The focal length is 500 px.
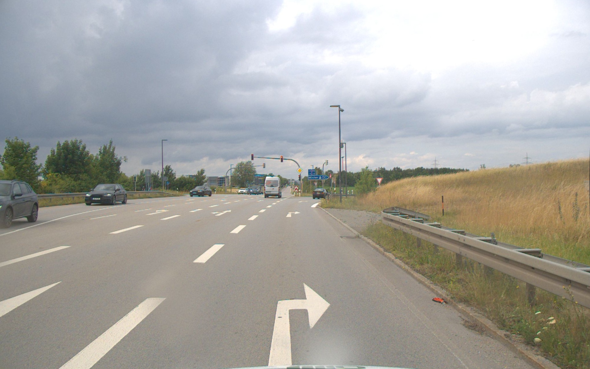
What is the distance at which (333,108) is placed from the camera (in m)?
35.5

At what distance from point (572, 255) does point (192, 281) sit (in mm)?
6476

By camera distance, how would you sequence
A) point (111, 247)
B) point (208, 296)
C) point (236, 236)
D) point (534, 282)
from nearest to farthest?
point (534, 282) → point (208, 296) → point (111, 247) → point (236, 236)

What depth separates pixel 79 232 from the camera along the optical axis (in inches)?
645

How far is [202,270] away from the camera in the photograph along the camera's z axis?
30.4 ft

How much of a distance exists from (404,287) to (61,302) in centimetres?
497

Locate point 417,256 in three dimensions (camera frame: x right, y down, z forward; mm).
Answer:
(2221, 1344, 9340)

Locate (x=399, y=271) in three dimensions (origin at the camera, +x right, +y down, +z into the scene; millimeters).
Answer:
(1858, 1602, 9300)

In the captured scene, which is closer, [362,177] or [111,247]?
[111,247]

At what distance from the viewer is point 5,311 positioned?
609cm

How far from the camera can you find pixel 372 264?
1020cm

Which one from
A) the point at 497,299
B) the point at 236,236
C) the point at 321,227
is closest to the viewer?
the point at 497,299

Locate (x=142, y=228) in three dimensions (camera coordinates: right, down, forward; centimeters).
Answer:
(-575, 163, 1814)

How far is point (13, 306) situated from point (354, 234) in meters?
11.2

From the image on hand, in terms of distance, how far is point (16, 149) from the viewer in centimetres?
4012

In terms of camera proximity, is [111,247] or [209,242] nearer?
[111,247]

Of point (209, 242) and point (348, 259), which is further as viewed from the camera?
point (209, 242)

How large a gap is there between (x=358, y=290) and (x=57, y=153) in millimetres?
49463

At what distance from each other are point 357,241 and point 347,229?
352cm

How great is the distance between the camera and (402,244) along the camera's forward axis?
11618 mm

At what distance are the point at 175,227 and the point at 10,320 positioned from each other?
13045mm

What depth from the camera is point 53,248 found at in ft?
39.8

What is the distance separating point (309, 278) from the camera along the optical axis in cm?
855
